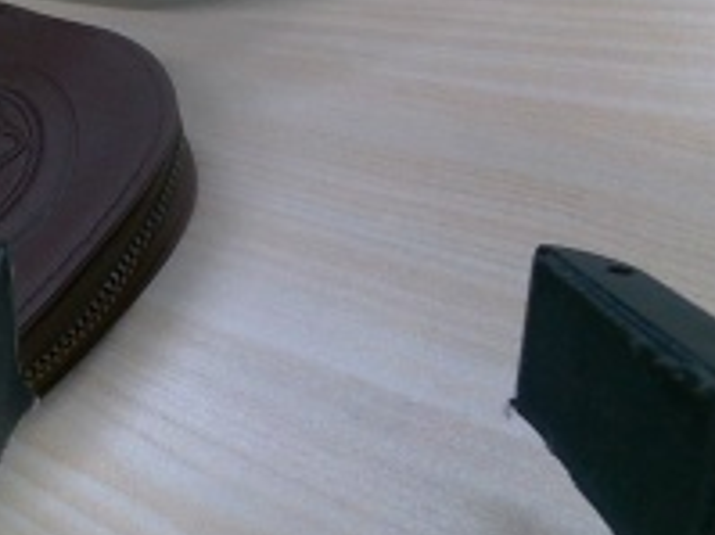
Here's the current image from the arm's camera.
Q: Between point (555, 389) and point (583, 98), which is at greater depth? Reply in plain English.
A: That would be point (583, 98).
Q: What's the distance from my viewpoint to point (393, 339), in m? Reply in plain English.
A: Looks like 0.164 m.
Q: From where this photo was taken, how far away is point (483, 515), in m? Reply in plain English.
A: 0.144 m or so.
Q: How far off is point (138, 482) from whoever took this picture, in m? Reply in plain English.
A: I'd say 0.152 m.
Q: camera to point (217, 464) distance pls
Use m. Reply in plain English.
A: That's 0.153 m.
Q: Tell me how far into the scene point (16, 224) sits, measured from the camera. Use m. Reply in plain English.
A: About 0.155 m from the camera.
Q: Length of the straight line joining point (583, 98) and point (138, 482), in m? Reply in plain English.
A: ~0.131 m
